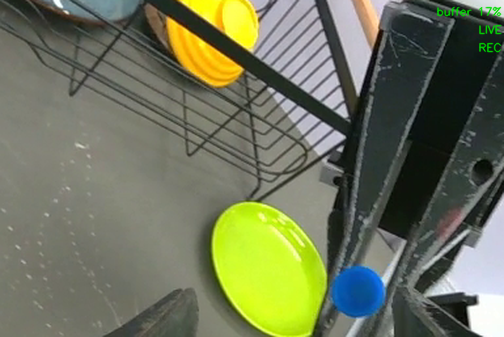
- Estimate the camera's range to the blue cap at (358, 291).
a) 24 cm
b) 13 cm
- b
